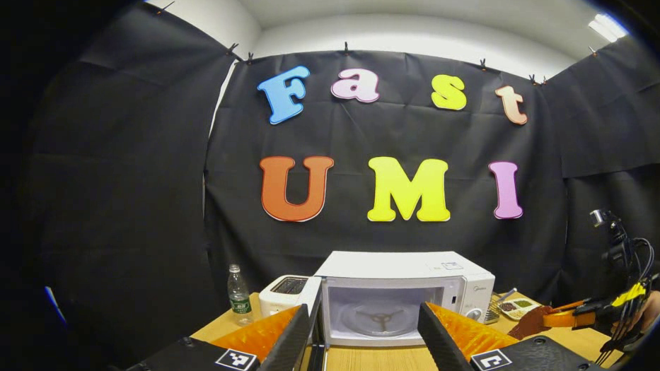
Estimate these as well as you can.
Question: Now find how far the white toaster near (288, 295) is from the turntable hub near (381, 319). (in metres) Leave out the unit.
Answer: 0.269

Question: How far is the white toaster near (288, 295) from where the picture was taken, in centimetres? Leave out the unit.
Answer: 47.6

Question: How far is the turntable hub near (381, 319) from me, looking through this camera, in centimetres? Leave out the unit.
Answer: 50.7

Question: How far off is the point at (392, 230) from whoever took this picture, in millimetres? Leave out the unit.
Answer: 822

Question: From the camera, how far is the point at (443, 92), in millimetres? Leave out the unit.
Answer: 915

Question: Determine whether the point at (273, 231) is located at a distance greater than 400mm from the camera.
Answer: yep

